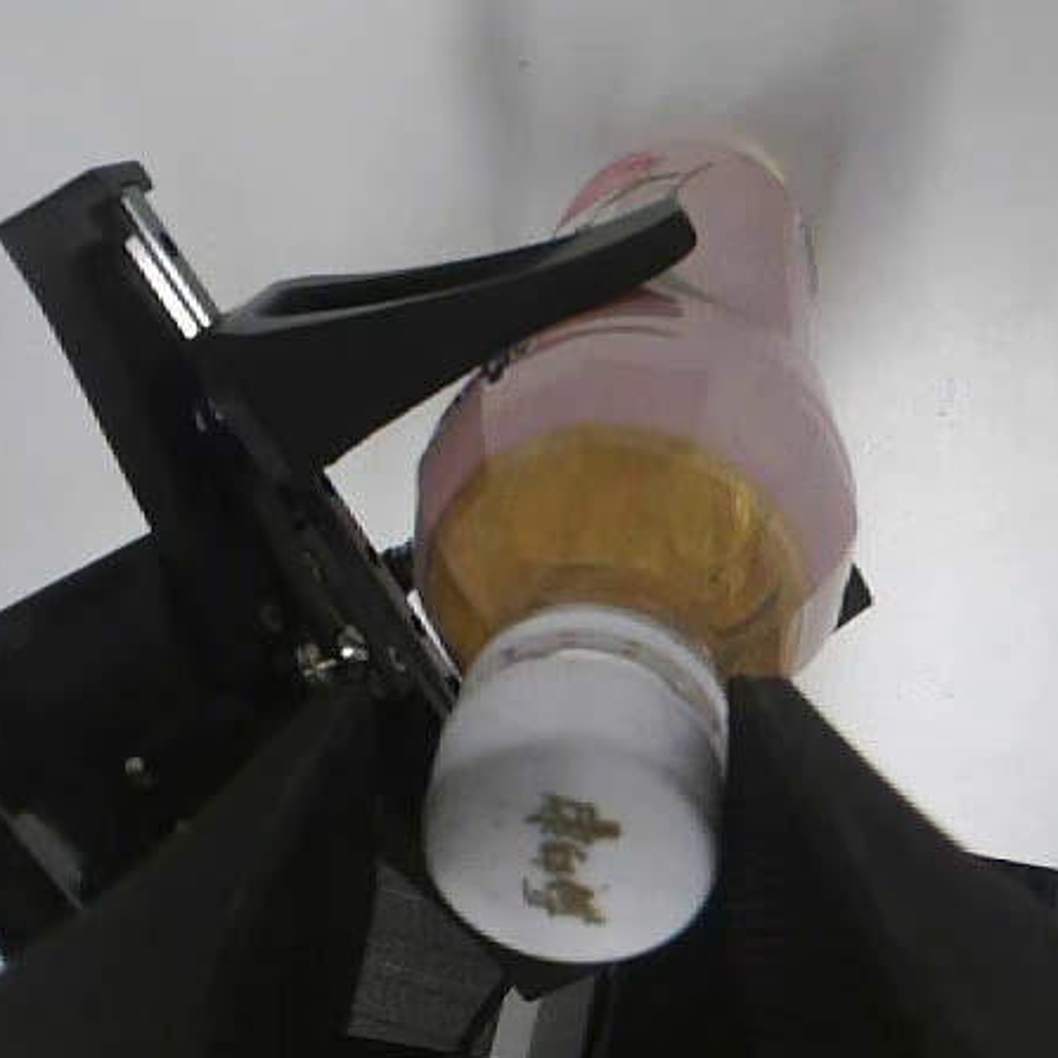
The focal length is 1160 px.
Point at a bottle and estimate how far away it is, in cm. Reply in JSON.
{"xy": [637, 526], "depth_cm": 14.0}
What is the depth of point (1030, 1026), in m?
0.064
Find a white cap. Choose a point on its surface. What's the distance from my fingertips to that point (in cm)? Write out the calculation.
Where the fingertips would meet: pixel (550, 769), depth ~ 12.1 cm
White cap: pixel (573, 794), depth ~ 11.0 cm
Forward = object depth - fingertip depth = 11.0 - 12.1 = -1.1 cm
Right of the fingertips ~ 0.2 cm
Down from the fingertips ~ 0.0 cm
Total distance = sqrt(forward**2 + right**2 + down**2) = sqrt((-1.1)**2 + 0.2**2 + 0.0**2) = 1.1 cm
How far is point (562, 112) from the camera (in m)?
0.315
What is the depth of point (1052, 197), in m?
0.279
